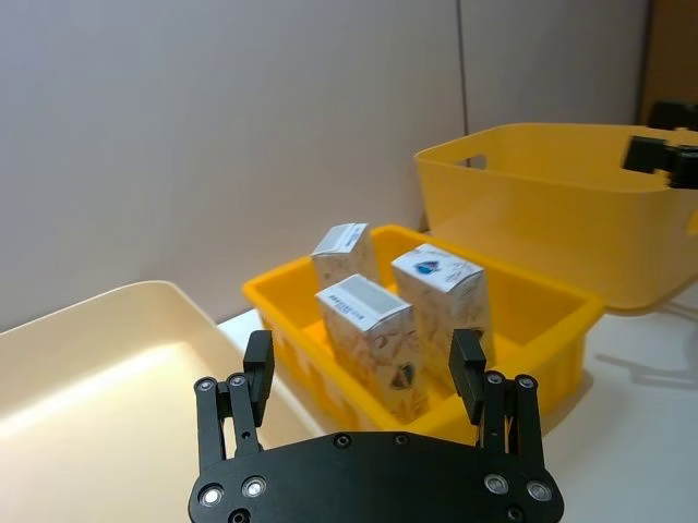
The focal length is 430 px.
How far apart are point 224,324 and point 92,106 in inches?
9.82

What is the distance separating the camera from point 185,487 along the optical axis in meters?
0.290

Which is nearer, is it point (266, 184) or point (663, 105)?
point (663, 105)

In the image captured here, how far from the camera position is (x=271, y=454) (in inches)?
4.96

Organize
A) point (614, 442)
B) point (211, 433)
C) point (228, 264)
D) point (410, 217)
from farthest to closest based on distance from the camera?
point (410, 217) > point (228, 264) > point (614, 442) > point (211, 433)

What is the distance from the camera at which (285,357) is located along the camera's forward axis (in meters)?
0.367

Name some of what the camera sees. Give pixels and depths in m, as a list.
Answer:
- cartons (371, 339): 0.249 m

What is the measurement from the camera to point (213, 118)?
1.371 ft

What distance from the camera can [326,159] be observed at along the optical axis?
500 mm

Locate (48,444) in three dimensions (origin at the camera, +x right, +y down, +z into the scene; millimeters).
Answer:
(-247, 149, 351)

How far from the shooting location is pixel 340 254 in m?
0.344

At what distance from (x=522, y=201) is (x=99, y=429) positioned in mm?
425

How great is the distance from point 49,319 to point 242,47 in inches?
12.27

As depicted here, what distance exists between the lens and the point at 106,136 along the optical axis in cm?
37.5

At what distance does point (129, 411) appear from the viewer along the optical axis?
1.211 feet

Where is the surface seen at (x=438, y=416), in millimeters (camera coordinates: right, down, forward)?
(47, 79, 219)

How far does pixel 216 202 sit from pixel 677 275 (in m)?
0.439

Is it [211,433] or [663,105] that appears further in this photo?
[663,105]
